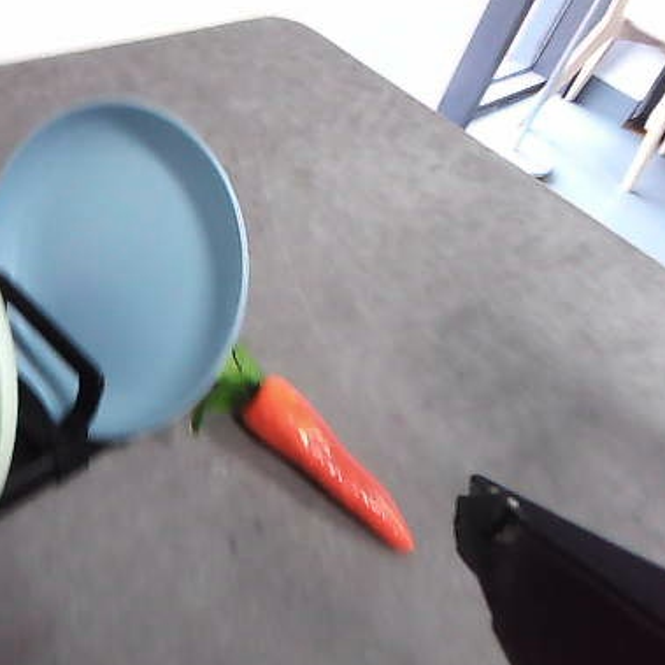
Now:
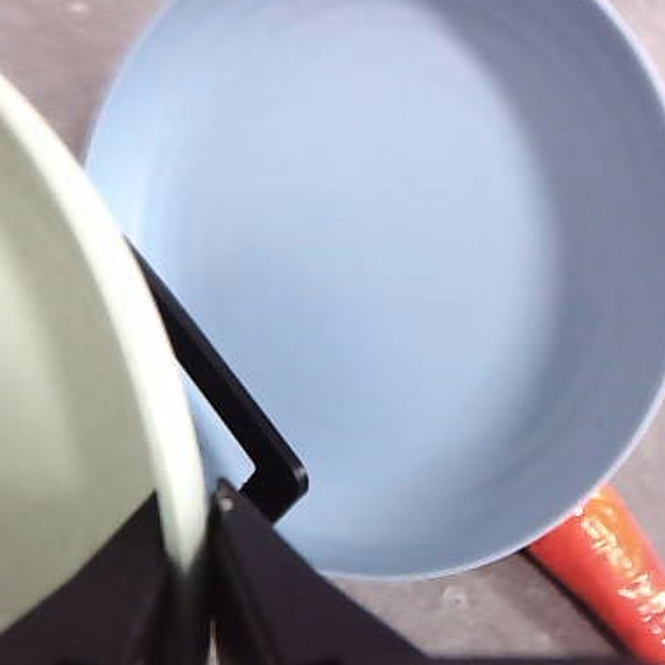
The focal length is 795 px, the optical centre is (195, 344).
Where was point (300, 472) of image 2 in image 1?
[100, 375]
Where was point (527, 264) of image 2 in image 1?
[198, 257]
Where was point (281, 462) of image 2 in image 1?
[92, 372]
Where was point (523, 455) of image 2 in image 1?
[206, 348]
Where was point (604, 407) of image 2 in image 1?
[230, 315]
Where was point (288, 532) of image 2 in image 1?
[108, 421]
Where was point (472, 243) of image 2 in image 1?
[176, 252]
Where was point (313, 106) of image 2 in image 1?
[98, 196]
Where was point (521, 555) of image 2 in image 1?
[264, 446]
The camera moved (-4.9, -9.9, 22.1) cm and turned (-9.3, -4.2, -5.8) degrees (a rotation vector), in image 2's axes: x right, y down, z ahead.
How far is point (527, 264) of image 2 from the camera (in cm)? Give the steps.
Same point in image 1: (198, 257)
Lens distortion: small
With the camera's turn undone = (198, 257) rotated by (9.3, 4.2, 5.8) degrees = (273, 126)
Parallax in x = 273 - 527 = -254 px
Pixels from centre = 273 - 195 = 78 px
Depth = (focal length * move right - pixels from centre * move ahead) / parallax = (795 * (-4.9) - 78 * 22.1) / (-254) = (-3895.5 - 1723.8) / (-254) = -5619.3 / (-254) = 22.1 cm
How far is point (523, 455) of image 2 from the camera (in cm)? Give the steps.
Same point in image 1: (206, 348)
Lens distortion: small
With the camera's turn undone = (206, 348) rotated by (9.3, 4.2, 5.8) degrees = (271, 222)
Parallax in x = 271 - 523 = -252 px
Pixels from centre = 271 - 195 = 76 px
Depth = (focal length * move right - pixels from centre * move ahead) / parallax = (795 * (-4.9) - 76 * 22.1) / (-252) = (-3895.5 - 1679.6) / (-252) = -5575.1 / (-252) = 22.1 cm
